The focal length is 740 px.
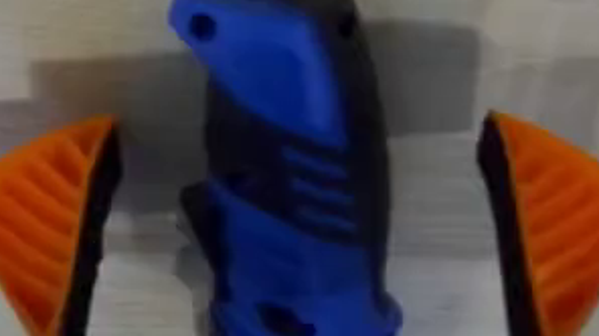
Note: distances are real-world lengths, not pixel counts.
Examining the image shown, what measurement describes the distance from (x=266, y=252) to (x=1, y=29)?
91mm

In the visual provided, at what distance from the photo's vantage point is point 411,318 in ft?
0.862

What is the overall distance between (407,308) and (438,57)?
93mm

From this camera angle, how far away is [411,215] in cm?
24.0

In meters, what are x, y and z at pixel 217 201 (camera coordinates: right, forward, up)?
(-0.022, 0.202, -0.009)

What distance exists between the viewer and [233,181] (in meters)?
0.199

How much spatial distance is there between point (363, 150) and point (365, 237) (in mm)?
26

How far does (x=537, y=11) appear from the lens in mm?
212

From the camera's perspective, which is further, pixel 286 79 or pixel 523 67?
pixel 523 67

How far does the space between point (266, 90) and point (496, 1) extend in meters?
0.073

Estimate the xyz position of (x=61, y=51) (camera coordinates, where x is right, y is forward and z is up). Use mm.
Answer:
(-63, 192, 31)

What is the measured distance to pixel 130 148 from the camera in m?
0.210

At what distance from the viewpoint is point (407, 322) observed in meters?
0.263

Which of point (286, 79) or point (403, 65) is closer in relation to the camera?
point (286, 79)

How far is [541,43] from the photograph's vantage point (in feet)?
0.713

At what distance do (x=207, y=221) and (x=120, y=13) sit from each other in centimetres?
6.1

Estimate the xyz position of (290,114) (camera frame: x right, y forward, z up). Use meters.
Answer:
(-0.002, 0.186, 0.014)

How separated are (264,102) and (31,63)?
0.063 meters

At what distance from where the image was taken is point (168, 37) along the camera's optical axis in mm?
195

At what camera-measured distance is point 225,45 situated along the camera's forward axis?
18.5 centimetres
